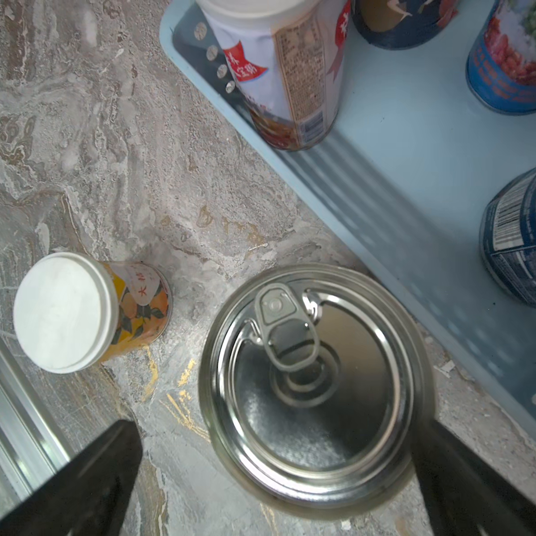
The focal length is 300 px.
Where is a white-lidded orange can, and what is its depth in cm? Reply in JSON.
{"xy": [66, 311], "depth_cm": 17.3}
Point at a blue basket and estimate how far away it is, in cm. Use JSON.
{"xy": [401, 153], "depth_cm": 21.3}
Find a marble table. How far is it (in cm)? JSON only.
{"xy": [76, 139], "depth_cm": 26.8}
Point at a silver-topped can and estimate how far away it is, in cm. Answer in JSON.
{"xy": [315, 390], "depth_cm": 11.2}
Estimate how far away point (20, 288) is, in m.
0.180
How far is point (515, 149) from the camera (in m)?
0.200
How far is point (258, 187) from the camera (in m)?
0.233
